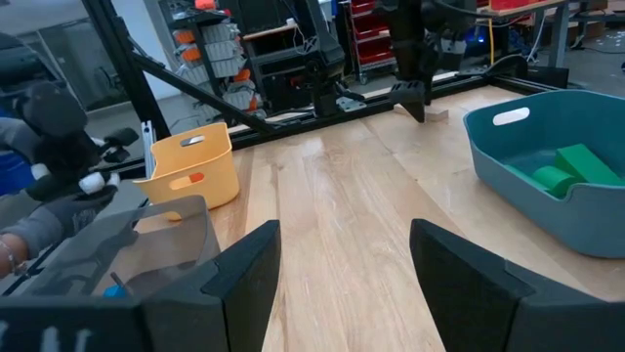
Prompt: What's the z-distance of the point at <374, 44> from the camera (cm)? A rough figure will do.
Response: 384 cm

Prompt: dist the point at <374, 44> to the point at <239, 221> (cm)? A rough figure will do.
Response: 390 cm

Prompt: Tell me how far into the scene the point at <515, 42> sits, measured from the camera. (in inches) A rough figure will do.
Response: 135 in

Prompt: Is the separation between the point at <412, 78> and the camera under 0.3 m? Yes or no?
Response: no

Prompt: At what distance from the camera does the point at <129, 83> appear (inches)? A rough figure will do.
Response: 23 in

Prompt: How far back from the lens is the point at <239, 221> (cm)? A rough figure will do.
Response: 43 cm

